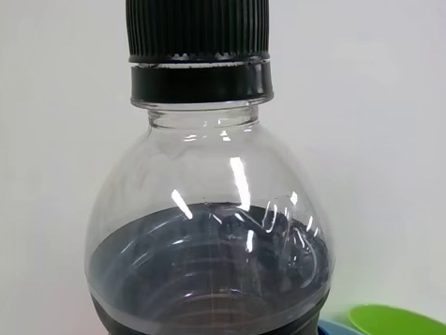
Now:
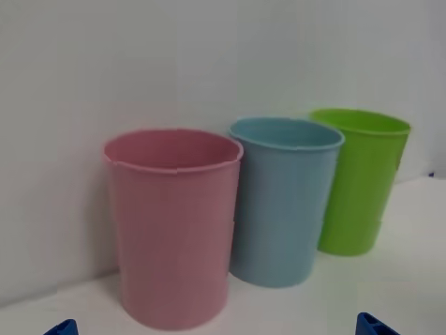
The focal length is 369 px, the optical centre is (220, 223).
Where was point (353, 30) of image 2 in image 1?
[390, 221]
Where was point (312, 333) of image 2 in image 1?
out of view
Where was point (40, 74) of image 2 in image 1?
[28, 255]
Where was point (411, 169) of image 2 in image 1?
out of view
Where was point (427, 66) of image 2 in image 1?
out of view
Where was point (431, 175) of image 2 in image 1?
out of view
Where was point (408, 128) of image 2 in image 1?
out of view
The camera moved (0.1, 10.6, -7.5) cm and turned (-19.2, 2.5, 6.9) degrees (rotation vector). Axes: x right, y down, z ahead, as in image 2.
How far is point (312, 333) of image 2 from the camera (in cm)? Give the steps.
Match in image 1: out of view, so can't triangulate
Estimated depth ≈ 49.0 cm
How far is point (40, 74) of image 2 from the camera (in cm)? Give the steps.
Match in image 1: (28, 255)
Lens distortion: small
With the camera's turn undone = (28, 255) rotated by (19.2, -2.5, -6.9) degrees = (1, 154)
Parallax in y = 154 - 74 = 80 px
Pixels from centre = 154 - 223 = -69 px
Depth = (focal length * move down - pixels from centre * move ahead) / parallax = (369 * 10.6 - (-69) * (-7.5)) / 80 = (3911.4 - 517.5) / 80 = 3393.9 / 80 = 42.4 cm
